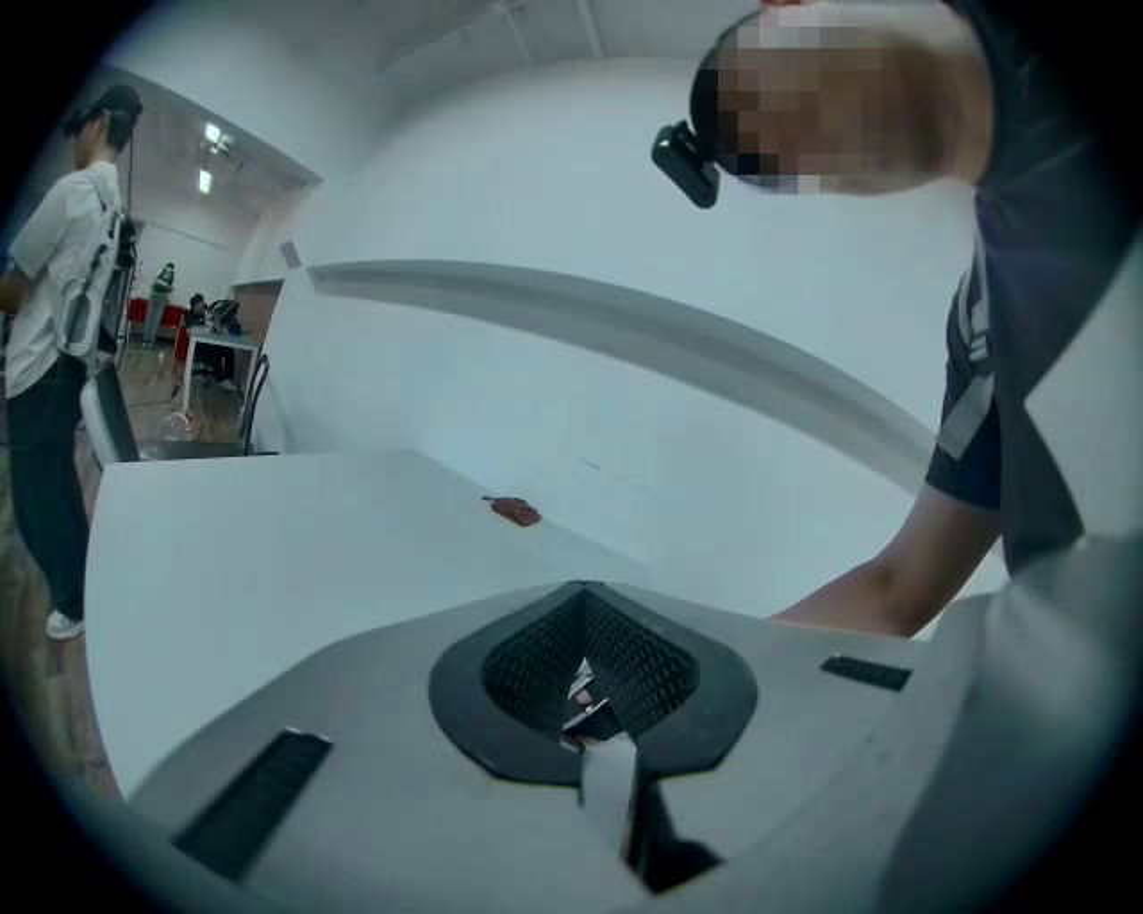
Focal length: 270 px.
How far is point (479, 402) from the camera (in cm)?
88.2
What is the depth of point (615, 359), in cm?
74.6
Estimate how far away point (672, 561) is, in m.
0.72
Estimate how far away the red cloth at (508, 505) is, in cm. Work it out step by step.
True span: about 17.8 cm
Edge pixels: (491, 496), (538, 522)
Span in pixels = sqrt((538 - 491)^2 + (522 - 496)^2) = 54 px
Depth = focal length * true span / span in pixels = 270 * 17.8 / 54 = 89.0 cm
